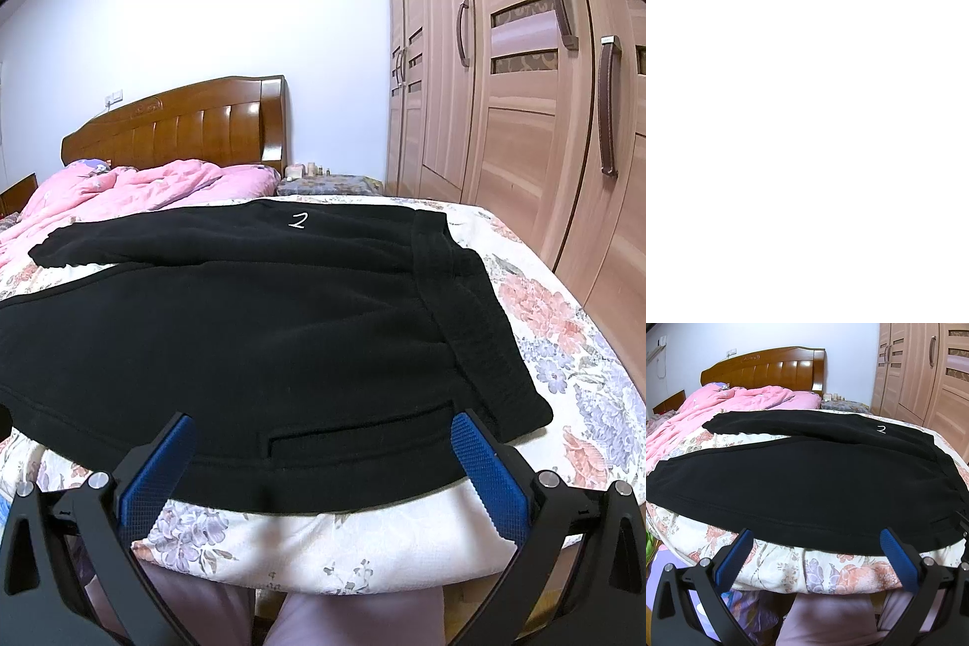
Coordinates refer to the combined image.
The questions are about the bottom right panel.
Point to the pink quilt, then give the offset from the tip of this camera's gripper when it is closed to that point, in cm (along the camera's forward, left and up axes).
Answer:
(694, 422), offset (59.4, 74.4, 43.0)

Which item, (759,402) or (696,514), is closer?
(696,514)

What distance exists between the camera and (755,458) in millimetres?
312

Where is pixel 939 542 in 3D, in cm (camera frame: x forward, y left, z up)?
(16.0, -20.7, -9.2)

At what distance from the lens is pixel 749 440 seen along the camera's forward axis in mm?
387

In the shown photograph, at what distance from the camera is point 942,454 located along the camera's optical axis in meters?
0.302

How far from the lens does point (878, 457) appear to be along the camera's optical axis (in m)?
0.295

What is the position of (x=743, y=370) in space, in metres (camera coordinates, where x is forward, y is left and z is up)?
(1.426, 0.840, 1.439)

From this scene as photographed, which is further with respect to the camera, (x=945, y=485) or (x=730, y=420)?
(x=730, y=420)

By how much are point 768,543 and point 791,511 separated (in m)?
0.056

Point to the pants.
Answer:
(808, 482)

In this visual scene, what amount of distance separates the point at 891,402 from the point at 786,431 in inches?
46.33

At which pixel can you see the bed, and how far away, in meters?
[843,574], 0.157 meters

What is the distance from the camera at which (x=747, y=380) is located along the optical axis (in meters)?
1.489

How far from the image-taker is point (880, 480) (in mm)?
250

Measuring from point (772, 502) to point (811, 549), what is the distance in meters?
0.092

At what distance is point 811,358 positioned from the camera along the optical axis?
4.269ft

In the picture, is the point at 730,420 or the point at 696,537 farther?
the point at 730,420

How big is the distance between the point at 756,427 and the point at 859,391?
172.8cm

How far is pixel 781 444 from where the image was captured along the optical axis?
0.347m
